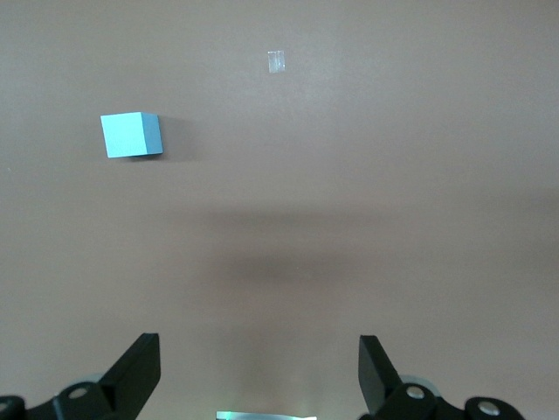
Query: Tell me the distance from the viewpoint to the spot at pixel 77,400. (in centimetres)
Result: 9.9cm
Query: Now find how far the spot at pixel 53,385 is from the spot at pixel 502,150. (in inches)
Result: 36.4in
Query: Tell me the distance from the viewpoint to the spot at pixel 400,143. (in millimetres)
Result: 533mm
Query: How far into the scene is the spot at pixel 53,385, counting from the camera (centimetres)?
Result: 66.6cm
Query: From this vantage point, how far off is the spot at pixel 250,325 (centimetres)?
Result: 61.9cm
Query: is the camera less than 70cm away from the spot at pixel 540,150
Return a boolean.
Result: true
